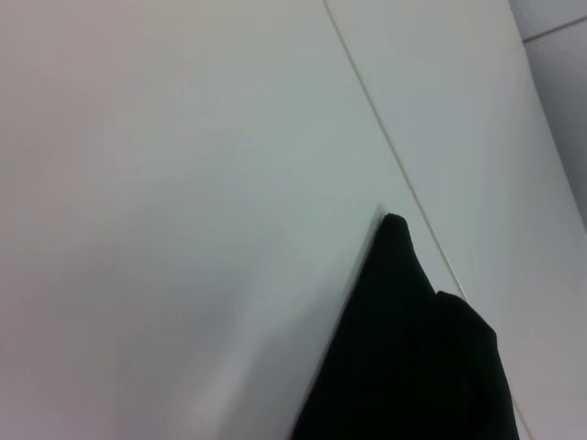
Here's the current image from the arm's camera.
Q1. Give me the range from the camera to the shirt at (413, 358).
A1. roughly 0.258 meters

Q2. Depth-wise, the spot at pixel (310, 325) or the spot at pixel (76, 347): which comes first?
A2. the spot at pixel (76, 347)

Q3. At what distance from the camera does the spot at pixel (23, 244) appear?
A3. roughly 0.133 meters

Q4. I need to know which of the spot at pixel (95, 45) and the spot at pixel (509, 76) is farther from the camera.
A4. the spot at pixel (509, 76)

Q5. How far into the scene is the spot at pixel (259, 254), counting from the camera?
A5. roughly 0.204 meters

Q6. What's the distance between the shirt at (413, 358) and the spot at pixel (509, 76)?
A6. roughly 0.502 meters

